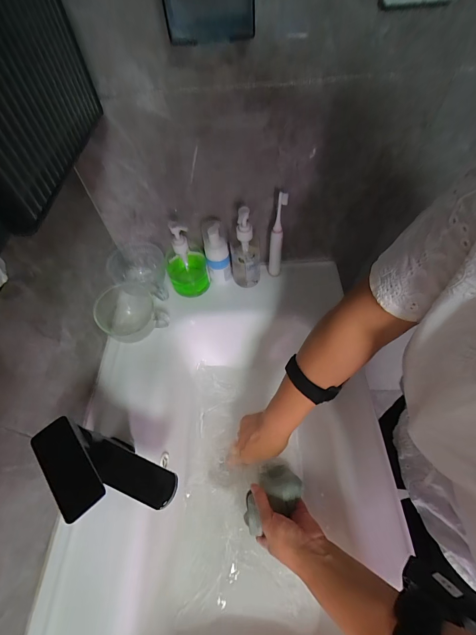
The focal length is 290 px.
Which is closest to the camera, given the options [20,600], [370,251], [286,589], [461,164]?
[20,600]

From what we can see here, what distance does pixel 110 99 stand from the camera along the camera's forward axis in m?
0.400

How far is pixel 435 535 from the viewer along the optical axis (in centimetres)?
38.2

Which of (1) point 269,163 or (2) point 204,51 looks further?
(1) point 269,163

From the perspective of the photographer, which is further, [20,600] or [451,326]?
[20,600]

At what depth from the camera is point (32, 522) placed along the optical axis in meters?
0.362

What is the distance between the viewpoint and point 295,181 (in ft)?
1.687

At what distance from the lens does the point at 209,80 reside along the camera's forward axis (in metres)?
0.385

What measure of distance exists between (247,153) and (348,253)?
1.041 ft

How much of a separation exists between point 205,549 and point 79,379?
338 mm

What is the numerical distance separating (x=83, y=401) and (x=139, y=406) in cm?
11.5

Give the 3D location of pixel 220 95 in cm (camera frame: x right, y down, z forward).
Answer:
(-2.4, -31.3, 41.1)

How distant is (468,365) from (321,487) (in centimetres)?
35.5

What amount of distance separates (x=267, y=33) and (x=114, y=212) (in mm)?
365

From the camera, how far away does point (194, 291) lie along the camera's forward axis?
2.033ft

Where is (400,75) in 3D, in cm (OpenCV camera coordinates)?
(21.9, -32.4, 39.1)

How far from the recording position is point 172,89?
1.290ft

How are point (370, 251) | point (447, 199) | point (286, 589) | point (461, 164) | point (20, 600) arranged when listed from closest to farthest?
1. point (447, 199)
2. point (20, 600)
3. point (286, 589)
4. point (461, 164)
5. point (370, 251)

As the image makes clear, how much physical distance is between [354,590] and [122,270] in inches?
24.45

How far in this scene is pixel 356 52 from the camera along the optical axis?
38.0 centimetres

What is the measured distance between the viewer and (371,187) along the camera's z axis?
525mm

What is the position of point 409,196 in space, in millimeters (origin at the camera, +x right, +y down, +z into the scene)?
(317, -223, 537)
